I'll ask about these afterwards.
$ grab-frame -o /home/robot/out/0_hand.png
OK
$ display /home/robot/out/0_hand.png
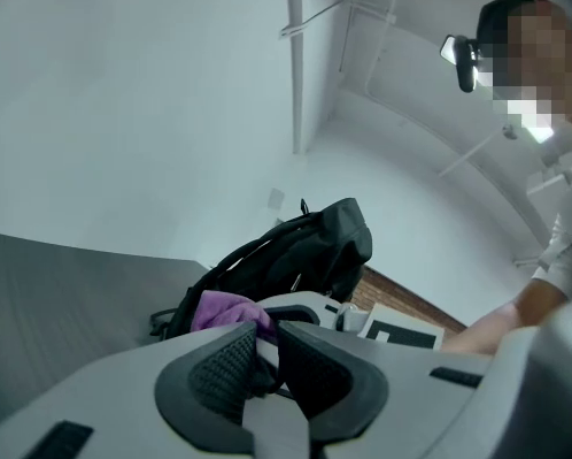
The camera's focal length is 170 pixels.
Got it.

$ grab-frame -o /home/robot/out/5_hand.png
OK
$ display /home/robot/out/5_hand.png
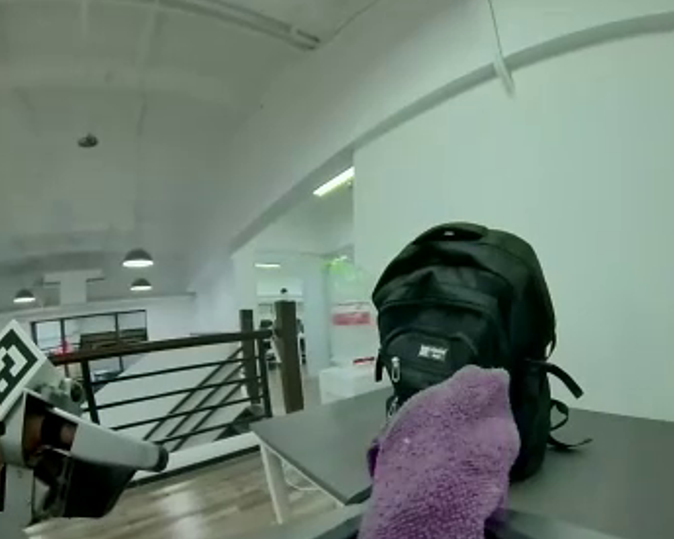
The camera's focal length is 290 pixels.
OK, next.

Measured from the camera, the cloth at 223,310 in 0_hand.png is 15.9 cm away.
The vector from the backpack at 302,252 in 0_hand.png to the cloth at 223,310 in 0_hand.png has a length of 16.5 cm.
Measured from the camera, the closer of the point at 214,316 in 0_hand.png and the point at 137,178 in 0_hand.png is the point at 214,316 in 0_hand.png.
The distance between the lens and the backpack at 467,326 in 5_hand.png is 40.5 cm.
